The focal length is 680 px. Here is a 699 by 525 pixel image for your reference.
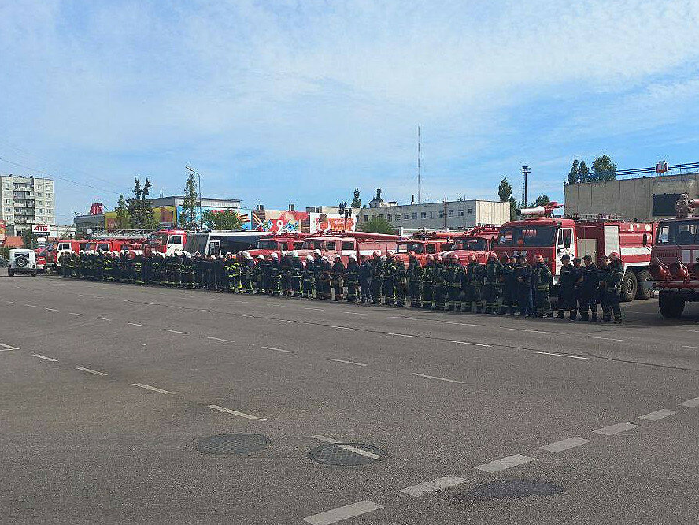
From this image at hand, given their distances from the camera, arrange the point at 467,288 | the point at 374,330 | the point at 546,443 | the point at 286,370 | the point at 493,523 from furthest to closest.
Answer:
the point at 467,288
the point at 374,330
the point at 286,370
the point at 546,443
the point at 493,523

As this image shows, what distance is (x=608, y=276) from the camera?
51.9 feet

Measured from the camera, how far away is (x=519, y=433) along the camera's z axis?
6501 millimetres

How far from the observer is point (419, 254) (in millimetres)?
29817

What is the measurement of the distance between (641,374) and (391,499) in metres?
5.93

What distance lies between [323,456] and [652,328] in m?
11.5

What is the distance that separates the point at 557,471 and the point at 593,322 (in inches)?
464

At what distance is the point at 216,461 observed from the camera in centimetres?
576

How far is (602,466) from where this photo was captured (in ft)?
18.0

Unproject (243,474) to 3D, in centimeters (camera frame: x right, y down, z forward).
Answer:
(-83, 167, 541)

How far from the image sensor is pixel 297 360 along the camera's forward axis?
36.1 ft

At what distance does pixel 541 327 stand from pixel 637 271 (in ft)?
28.9

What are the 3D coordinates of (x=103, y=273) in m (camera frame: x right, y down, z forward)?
(-13.29, 0.62, 37.46)

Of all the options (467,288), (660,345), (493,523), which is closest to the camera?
(493,523)

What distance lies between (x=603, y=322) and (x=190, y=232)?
3131 cm

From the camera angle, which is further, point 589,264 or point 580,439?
point 589,264

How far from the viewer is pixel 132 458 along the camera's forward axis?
5877 millimetres

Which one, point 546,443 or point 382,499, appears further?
point 546,443

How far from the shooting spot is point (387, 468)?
5.50m

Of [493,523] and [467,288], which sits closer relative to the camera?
[493,523]

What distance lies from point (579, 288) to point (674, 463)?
11.4 metres

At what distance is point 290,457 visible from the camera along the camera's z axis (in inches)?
230

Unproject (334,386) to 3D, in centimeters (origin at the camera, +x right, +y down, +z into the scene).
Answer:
(-20, 161, 887)
